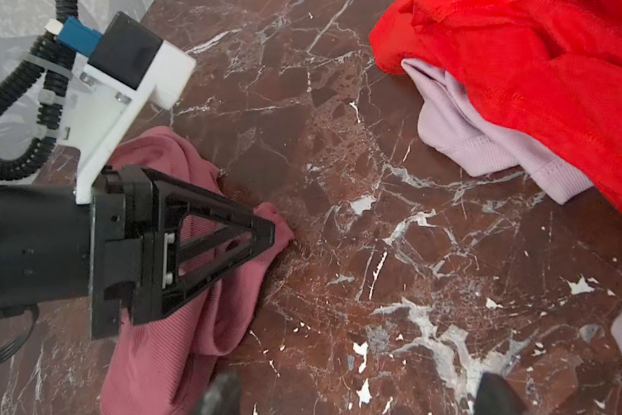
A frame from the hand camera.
The separation between the fingertips and the cloth located at column 171, row 343 measures 23.2 centimeters.
